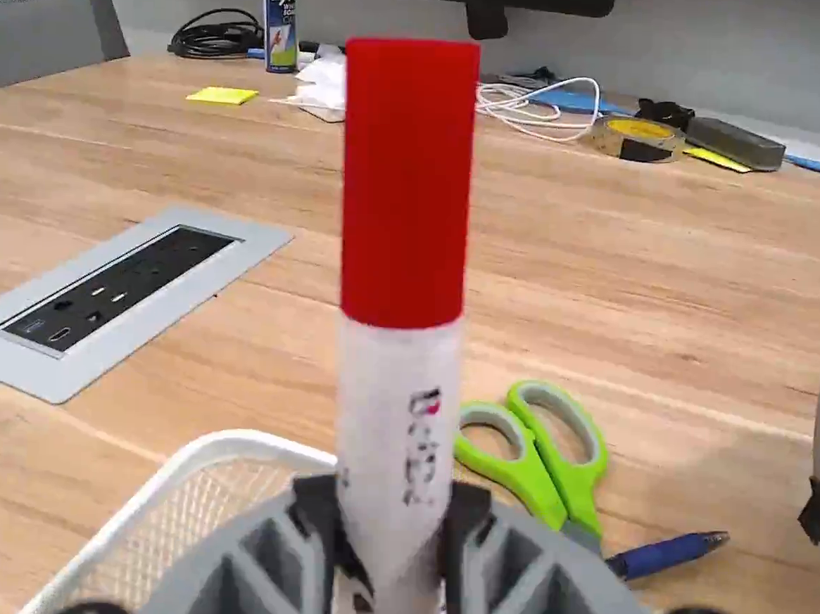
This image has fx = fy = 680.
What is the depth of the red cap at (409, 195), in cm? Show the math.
Real span ≈ 3.5 cm
Endpoints: (406, 328), (413, 40)
Span in the image = √((413 - 406)² + (328 - 40)²) = 288 px
Depth = focal length × real span / span in the image = 680 × 3.5 / 288 = 8.3 cm
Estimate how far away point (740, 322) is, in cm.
47.0
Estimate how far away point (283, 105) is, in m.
0.90
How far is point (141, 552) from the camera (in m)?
0.15
